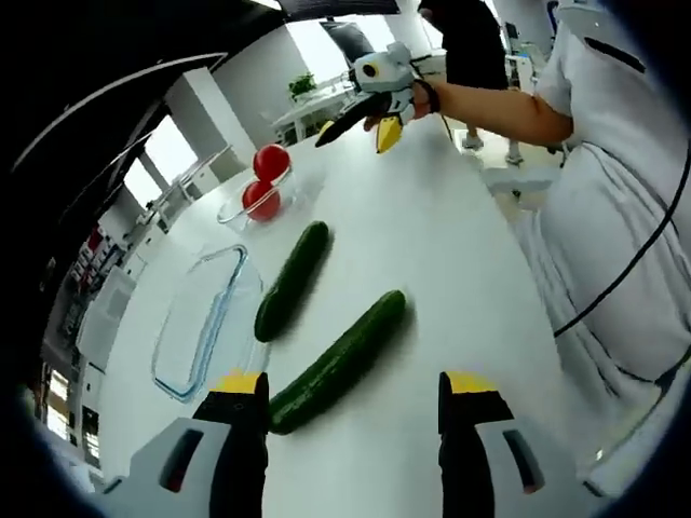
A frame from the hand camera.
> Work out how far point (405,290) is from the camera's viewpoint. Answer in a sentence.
The depth at point (405,290) is 204mm.
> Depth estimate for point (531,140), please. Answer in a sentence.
From the lens, point (531,140) is about 266mm away.
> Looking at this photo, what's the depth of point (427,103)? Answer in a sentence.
Seen from the camera, point (427,103) lies at a depth of 304mm.
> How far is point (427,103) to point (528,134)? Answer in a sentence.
The direct distance between point (427,103) and point (528,134) works out to 190mm.
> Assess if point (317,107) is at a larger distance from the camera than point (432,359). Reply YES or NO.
YES
